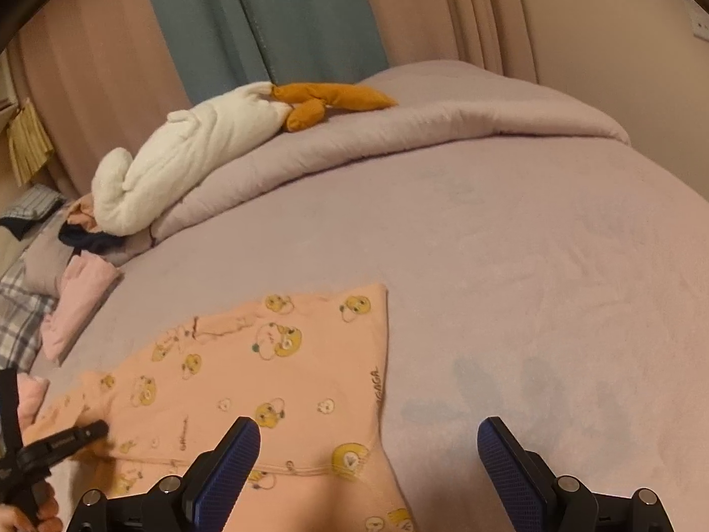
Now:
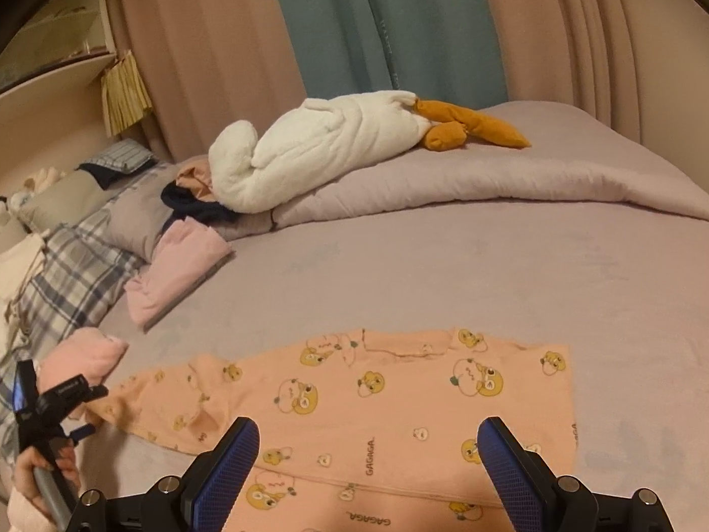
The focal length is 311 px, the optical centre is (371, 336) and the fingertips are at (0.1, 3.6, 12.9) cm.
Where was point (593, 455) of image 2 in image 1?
[414, 405]
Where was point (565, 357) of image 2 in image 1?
[371, 298]
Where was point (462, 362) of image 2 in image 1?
[265, 328]
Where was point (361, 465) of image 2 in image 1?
[178, 442]
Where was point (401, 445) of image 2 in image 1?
[208, 418]
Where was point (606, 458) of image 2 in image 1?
[434, 407]
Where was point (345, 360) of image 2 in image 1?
[179, 349]
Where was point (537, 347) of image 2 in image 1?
[341, 294]
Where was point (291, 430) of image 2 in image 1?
[137, 421]
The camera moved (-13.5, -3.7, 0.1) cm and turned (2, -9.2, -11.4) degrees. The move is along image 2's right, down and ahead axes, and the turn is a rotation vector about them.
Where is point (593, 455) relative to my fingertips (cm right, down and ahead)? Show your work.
In image 1: (414, 405)
Lens distortion: too large to triangulate
Estimated depth ≈ 19.3 cm
Right of the camera ≈ 18.1 cm
Down from the camera ≈ 9.7 cm
From the fingertips = (right, down, depth) − fingertips = (18.1, 9.7, 19.3) − (0.1, 3.6, 12.9) = (18.0, 6.1, 6.4) cm
Is that point where the fingertips would close? no
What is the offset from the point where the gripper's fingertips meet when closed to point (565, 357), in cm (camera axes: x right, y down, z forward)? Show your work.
In image 1: (371, 298)
Lens distortion: too large to triangulate
Estimated depth ≈ 25.5 cm
Right of the camera ≈ 18.5 cm
Down from the camera ≈ 2.0 cm
From the fingertips = (right, down, depth) − fingertips = (18.5, 2.0, 25.5) − (0.1, 3.6, 12.9) = (18.4, -1.6, 12.6) cm
Is that point where the fingertips would close? no
